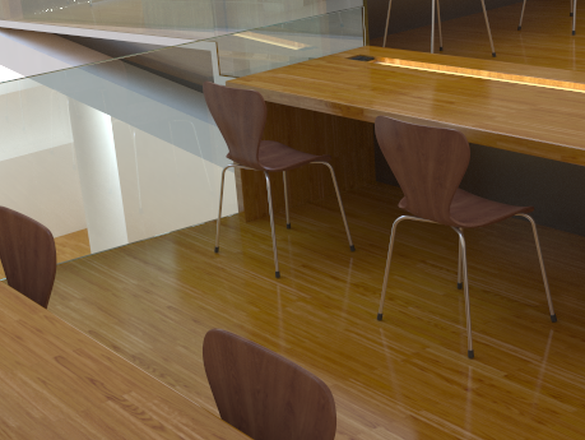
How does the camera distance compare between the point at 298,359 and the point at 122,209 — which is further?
the point at 122,209

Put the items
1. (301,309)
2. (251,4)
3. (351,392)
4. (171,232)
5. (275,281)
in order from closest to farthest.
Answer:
(351,392), (301,309), (275,281), (171,232), (251,4)

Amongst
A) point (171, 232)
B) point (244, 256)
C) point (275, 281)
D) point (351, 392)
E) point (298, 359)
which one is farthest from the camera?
point (171, 232)

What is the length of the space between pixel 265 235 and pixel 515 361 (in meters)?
1.51

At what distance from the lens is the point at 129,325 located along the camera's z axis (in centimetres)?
389

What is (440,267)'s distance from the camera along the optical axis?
165 inches

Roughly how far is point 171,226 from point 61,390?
270 cm

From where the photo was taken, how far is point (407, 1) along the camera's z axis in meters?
6.61

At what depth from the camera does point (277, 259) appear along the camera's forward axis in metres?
4.20

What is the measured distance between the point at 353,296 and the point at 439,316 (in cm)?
35

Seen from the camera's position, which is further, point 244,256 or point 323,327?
point 244,256

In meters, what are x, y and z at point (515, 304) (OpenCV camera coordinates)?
(0.73, 0.28, 3.82)

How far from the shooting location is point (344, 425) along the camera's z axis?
313cm

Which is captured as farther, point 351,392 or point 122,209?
point 122,209

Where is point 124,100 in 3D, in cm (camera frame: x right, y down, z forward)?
(-67, -48, 453)

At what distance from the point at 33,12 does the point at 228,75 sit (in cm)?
295

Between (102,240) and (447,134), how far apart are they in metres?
1.82

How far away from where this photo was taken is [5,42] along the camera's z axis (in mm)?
7587

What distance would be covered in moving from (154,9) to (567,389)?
3.75 metres

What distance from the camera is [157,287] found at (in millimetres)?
4216

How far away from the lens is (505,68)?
4.40 meters

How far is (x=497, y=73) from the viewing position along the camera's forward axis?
434 cm

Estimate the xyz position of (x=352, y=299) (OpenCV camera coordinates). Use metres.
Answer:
(0.21, 0.28, 3.97)
